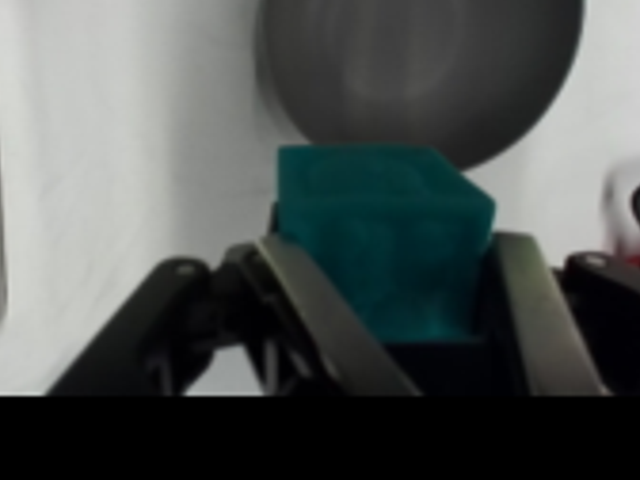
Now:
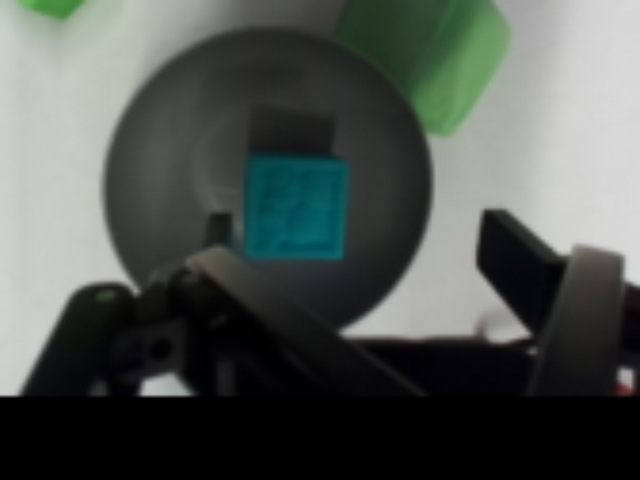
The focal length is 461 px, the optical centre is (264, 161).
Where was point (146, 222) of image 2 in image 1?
[291, 78]
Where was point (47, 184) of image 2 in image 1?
[183, 60]
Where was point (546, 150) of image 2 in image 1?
out of view
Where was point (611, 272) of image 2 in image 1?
on the gripper
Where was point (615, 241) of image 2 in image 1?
out of view
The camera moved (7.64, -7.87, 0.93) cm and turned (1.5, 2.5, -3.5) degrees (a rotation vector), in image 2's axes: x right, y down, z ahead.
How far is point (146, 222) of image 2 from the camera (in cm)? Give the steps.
In image 1: (291, 78)
Lens distortion: small
Corrected for the turn = (291, 78) rotated by (-1.5, -2.5, 3.5) degrees = (275, 92)
Parallax in y = 92 - 222 = -130 px
Pixels from centre = 92 - 161 = -69 px
Depth = (focal length * move down - pixels from centre * move ahead) / parallax = (461 * (-7.87) - (-69) * 0.93) / (-130) = (-3628.07 - (-64.17)) / (-130) = -3563.9 / (-130) = 27.4 cm
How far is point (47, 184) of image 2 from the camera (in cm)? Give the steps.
In image 1: (183, 60)
Lens distortion: small
Corrected for the turn = (183, 60) rotated by (-1.5, -2.5, 3.5) degrees = (169, 66)
Parallax in x = 169 - 47 = 122 px
Pixels from centre = 169 - 264 = -95 px
Depth = (focal length * move right - pixels from centre * move ahead) / parallax = (461 * 7.64 - (-95) * 0.93) / 122 = (3522.04 - (-88.35)) / 122 = 3610.39 / 122 = 29.6 cm
